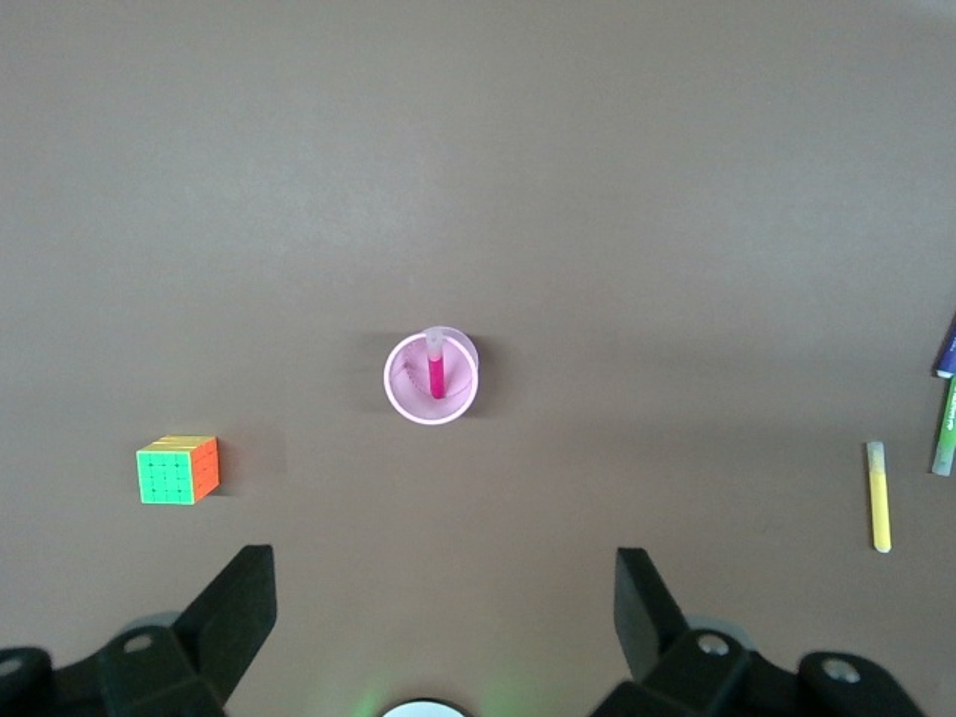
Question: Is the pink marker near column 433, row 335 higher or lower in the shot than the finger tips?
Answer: higher

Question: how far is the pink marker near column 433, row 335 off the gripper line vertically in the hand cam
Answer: up 2.2in

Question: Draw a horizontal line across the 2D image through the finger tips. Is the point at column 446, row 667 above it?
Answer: no

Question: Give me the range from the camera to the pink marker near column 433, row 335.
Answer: 22.4in

